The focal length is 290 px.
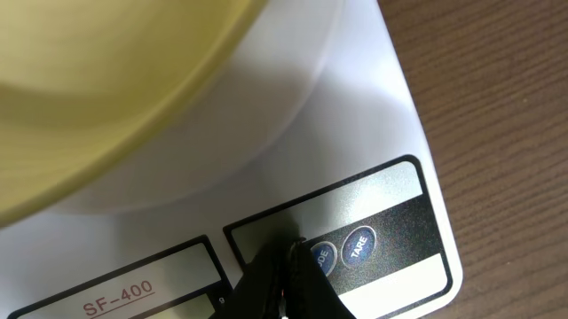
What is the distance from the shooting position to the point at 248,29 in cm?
7.7

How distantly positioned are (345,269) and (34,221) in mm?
92

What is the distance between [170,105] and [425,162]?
3.03 inches

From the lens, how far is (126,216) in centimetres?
8.2

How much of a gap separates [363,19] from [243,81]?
0.124ft

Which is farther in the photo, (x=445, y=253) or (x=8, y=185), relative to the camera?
(x=445, y=253)

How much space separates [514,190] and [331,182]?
8.2cm

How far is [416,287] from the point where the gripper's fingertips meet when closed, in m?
0.04

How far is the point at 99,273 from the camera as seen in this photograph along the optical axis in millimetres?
83

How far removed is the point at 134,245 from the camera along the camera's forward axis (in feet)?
0.27

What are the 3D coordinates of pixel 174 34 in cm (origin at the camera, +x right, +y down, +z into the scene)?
(-3.1, -3.5, 7.9)

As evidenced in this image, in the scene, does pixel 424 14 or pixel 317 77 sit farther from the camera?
pixel 424 14

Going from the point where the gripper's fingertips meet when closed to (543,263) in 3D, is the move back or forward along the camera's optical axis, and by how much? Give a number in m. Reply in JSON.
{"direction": "forward", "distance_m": 0.020}

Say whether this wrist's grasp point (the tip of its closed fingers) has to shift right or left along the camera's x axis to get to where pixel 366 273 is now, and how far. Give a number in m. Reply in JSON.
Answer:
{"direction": "right", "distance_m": 0.027}

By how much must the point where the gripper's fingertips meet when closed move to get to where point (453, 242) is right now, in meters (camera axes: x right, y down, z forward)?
(0.057, -0.006, 0.000)

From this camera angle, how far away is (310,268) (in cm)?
7.5

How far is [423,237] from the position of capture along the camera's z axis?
3.64 inches

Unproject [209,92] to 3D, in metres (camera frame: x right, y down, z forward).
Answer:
(-0.021, -0.019, 0.080)

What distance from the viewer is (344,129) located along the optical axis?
0.273 ft

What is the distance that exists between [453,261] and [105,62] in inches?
4.90

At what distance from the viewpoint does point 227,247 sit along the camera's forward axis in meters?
0.09

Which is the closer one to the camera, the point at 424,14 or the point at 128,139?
the point at 128,139

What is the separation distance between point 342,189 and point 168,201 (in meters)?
0.05

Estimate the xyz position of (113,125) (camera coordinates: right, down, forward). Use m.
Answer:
(-0.048, -0.010, 0.080)

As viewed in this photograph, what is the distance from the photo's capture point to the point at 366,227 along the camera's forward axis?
0.09m
